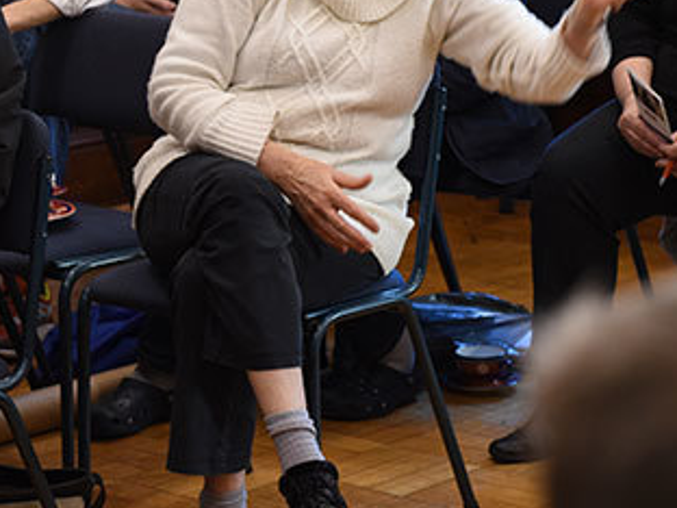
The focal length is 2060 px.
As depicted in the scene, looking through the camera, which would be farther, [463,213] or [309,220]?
[463,213]

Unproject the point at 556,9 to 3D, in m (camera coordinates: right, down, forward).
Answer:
(0.42, -0.47, 3.98)

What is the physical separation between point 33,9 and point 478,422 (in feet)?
3.85

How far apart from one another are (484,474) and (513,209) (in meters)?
2.07

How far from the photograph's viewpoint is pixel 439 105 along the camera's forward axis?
353cm

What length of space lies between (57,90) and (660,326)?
3.05 meters

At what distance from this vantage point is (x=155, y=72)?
3399 mm

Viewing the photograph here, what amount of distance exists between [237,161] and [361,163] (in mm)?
252

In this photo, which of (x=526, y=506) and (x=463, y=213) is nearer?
(x=526, y=506)

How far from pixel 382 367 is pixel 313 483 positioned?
3.12 ft

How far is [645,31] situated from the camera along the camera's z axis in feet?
12.7

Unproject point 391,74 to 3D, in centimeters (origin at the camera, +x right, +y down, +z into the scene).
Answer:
(9, -30, 342)

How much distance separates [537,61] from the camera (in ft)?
10.8

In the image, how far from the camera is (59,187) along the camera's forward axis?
395 cm

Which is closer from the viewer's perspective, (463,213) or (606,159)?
(606,159)

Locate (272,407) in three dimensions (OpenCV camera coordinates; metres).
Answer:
(-0.10, 0.24, 3.19)

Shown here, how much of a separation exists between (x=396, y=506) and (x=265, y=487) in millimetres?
260

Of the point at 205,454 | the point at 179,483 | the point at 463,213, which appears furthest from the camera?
the point at 463,213

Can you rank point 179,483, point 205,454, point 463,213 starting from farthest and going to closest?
point 463,213 > point 179,483 > point 205,454

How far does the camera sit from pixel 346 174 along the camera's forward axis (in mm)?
3297

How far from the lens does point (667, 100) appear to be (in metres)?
3.80

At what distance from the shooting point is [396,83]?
3421mm

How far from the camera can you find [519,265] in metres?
5.14
